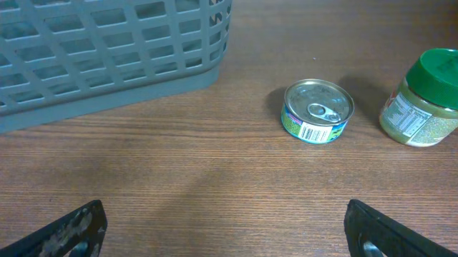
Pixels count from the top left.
If this photo were cut into a left photo and a right photo, which one, left or right, would the container @ (418, 115) mostly fit into?
(A) left (B) right
Answer:
B
For someone being photographed and looking back at this camera, is the container @ (418, 115) on their left or right?
(A) left (B) right
Answer:
A
